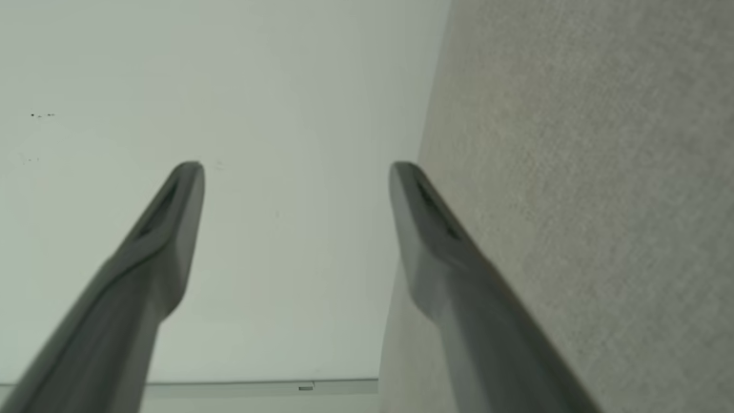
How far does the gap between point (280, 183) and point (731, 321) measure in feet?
2.04

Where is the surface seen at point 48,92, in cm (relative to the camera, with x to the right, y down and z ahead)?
(-43.2, -15.3, 55.8)

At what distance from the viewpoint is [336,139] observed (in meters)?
0.68

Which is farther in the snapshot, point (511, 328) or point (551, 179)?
point (551, 179)

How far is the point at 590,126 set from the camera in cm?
20.7

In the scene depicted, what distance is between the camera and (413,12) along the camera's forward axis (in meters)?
0.57

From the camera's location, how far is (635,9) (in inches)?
7.00

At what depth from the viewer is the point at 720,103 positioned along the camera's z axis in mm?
152

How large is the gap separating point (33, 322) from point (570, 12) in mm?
1033

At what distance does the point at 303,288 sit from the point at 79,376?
0.85 meters

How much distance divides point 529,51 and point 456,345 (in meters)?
0.21

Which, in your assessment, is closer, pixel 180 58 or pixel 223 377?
pixel 180 58

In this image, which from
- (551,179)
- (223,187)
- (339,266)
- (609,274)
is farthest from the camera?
(339,266)

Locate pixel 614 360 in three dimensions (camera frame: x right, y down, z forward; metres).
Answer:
(0.098, 0.061, 0.209)

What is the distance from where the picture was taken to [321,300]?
926 mm

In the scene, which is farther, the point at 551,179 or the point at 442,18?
the point at 442,18

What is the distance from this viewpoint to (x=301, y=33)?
22.30 inches

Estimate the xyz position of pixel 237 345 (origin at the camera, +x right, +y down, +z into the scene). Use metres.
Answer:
(-0.274, 0.294, 0.989)

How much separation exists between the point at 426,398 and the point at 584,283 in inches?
11.39

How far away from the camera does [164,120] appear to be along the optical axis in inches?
24.44

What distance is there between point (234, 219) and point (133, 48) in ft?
1.07

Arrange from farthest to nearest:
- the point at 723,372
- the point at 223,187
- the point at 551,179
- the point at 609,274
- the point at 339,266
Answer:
the point at 339,266 > the point at 223,187 > the point at 551,179 > the point at 609,274 > the point at 723,372

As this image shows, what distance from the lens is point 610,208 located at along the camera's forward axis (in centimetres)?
20.2
